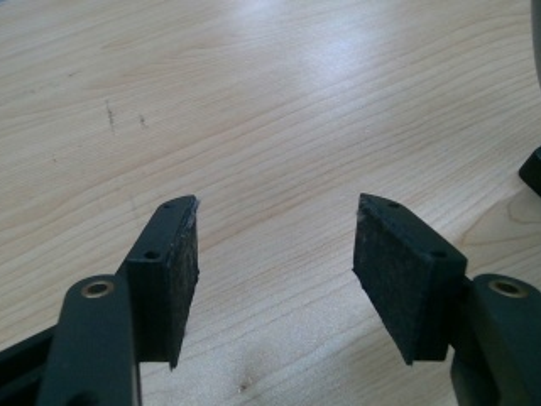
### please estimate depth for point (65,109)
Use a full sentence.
Point (65,109) appears at a camera distance of 10.2 inches.

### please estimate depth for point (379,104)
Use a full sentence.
Point (379,104) appears at a camera distance of 9.2 inches.

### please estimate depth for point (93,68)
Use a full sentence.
Point (93,68) appears at a camera distance of 11.3 inches.

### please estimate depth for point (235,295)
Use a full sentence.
Point (235,295) appears at a camera distance of 6.5 inches.

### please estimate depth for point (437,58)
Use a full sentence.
Point (437,58) appears at a camera distance of 10.1 inches.

